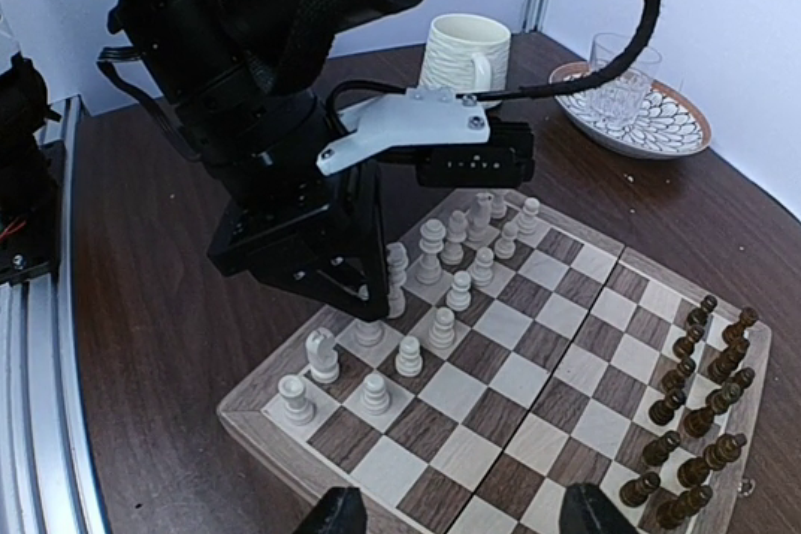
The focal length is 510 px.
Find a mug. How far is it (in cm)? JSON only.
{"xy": [469, 45], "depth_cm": 50.1}
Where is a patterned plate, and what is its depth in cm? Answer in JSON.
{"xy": [668, 130], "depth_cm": 58.2}
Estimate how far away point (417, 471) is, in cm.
24.7
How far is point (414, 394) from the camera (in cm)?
28.1
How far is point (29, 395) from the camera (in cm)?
24.8
